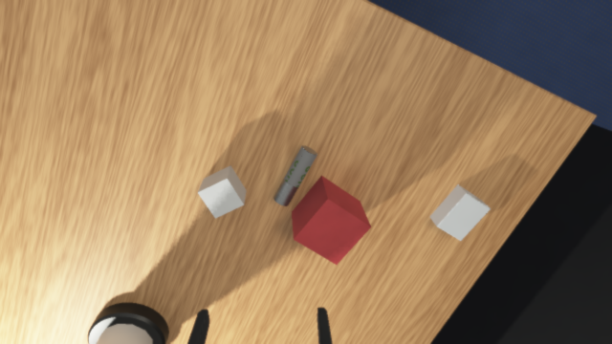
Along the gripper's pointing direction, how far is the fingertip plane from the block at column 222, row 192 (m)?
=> 0.237m
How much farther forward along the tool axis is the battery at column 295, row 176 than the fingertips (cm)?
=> 25.5cm
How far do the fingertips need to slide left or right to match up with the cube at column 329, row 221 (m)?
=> right 0.043m
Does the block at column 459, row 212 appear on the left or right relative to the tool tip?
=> right
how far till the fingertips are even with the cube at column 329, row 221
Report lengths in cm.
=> 21.7cm
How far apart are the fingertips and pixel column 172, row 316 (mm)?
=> 401mm
